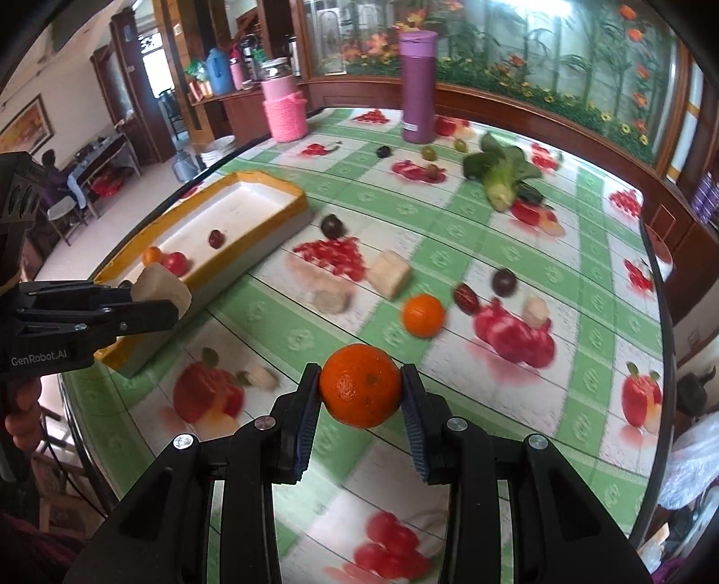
How far does the camera sit from point column 369, row 162? Tell me briefly. It's 404 millimeters away.
Does the gap between the lens and point column 317, row 302 exceed 100 millimeters? Write 1 for yes and 0 for no. 1
Could you estimate how far point column 370, row 200 is from the camera? Tell me briefly. Maybe 340 millimeters.
